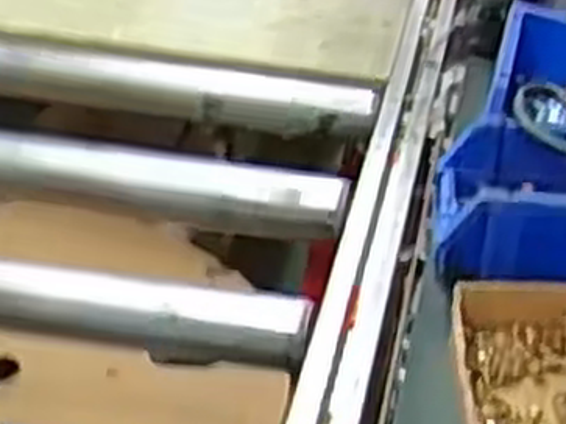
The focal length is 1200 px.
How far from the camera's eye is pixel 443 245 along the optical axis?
0.737m

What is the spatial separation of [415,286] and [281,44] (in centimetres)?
37.9

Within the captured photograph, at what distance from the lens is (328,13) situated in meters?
1.105

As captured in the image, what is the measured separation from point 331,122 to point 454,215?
0.281m

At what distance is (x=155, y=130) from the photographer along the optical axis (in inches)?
54.77

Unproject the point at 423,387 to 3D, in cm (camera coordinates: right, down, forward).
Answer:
(7.9, 9.9, 66.9)

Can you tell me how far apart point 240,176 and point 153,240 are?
16.6 centimetres

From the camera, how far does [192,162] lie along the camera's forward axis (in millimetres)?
942

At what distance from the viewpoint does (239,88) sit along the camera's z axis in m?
1.024

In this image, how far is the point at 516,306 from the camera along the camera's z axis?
27.15 inches

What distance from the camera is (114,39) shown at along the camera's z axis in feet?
3.497

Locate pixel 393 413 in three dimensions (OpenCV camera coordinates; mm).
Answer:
(59, 109, 643)

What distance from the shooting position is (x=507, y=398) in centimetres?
64.6

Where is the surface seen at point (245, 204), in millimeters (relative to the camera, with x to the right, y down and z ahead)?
(-27, -5, 891)

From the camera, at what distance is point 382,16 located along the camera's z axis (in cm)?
109.7

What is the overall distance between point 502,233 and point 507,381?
0.095 metres
